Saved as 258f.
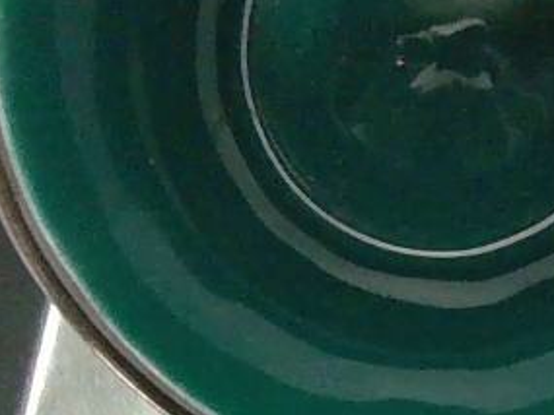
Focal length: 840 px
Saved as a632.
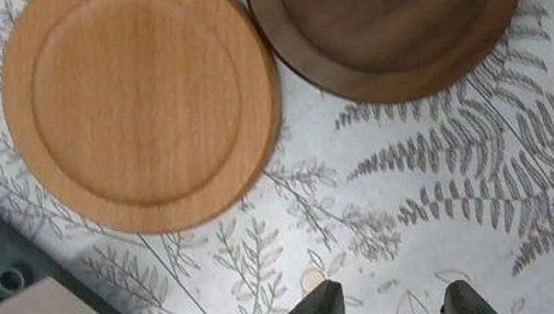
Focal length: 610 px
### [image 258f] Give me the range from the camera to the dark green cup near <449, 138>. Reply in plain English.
Depth: 14.9 cm.

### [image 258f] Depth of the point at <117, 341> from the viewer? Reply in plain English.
Its depth is about 9.7 cm.

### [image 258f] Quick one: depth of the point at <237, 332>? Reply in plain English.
Approximately 11.3 cm.

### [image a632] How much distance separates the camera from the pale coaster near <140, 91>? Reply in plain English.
The depth is 21.4 cm.

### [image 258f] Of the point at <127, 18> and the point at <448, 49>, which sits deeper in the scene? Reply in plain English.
The point at <448, 49> is further away.

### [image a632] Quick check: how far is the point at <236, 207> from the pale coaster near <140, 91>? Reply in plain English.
Close to 4.9 cm.

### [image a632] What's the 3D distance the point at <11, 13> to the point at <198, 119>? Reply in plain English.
It comes to 7.1 cm.

